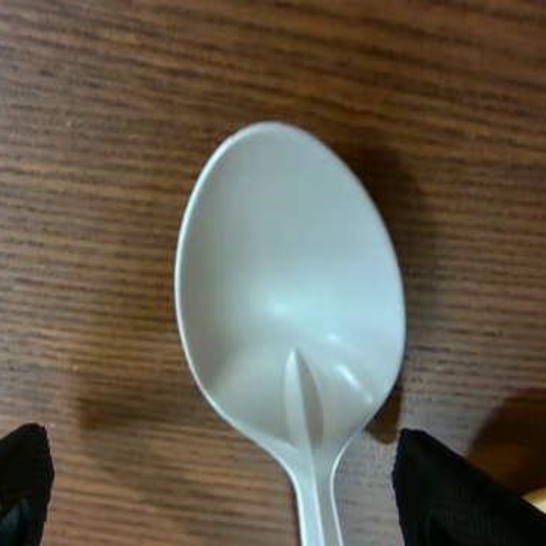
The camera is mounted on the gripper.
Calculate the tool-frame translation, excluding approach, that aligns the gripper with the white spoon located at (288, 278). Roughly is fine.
1 centimeter to the right, then 4 centimeters up
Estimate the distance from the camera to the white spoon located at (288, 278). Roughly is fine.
8 centimeters
